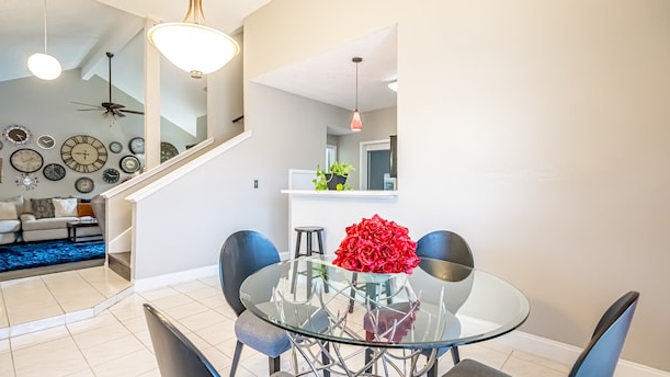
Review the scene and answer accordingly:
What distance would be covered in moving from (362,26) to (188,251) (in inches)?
126

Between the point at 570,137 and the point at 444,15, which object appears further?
the point at 444,15

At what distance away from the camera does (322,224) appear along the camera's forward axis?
3.35 m

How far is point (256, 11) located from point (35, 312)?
411 centimetres

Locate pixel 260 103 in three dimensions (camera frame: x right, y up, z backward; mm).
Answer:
(-1091, 1242, -4482)

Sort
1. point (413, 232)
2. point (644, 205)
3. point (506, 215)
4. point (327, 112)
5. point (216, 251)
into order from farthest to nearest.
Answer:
point (327, 112)
point (216, 251)
point (413, 232)
point (506, 215)
point (644, 205)

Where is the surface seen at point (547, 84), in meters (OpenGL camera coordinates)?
(1.40, 0.68, -2.01)

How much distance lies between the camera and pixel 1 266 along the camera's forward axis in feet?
13.3

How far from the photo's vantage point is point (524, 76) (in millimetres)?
2103

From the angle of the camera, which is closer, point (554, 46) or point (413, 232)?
point (554, 46)

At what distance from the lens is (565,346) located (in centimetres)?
199

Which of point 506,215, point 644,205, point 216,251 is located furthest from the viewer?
point 216,251

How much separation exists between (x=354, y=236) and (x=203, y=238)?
2996 millimetres

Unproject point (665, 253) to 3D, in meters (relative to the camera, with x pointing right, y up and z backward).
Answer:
(1.81, -0.36, -1.68)

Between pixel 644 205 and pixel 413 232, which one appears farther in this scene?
pixel 413 232

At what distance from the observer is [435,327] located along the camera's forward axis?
1215mm

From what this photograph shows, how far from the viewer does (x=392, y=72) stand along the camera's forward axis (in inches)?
161

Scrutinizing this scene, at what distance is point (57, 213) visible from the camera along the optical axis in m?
6.77

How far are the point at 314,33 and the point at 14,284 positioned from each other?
427cm

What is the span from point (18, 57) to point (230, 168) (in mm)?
5305

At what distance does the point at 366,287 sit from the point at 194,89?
692 centimetres

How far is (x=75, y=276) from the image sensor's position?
360cm

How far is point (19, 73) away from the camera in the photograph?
267 inches
